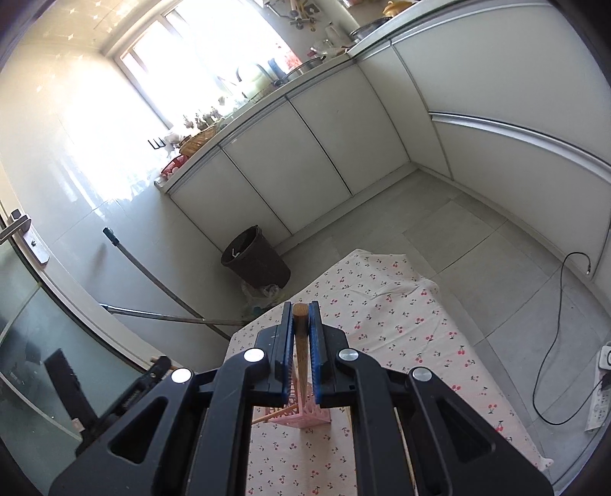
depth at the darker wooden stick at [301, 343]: 12 centimetres.
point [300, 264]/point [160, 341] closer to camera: Point [160, 341].
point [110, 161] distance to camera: 79 centimetres.
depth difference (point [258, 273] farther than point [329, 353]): 103 centimetres.
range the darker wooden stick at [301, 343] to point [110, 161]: 123 centimetres.
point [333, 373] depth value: 7 centimetres.
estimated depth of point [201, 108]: 140 centimetres.
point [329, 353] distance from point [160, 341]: 79 centimetres.
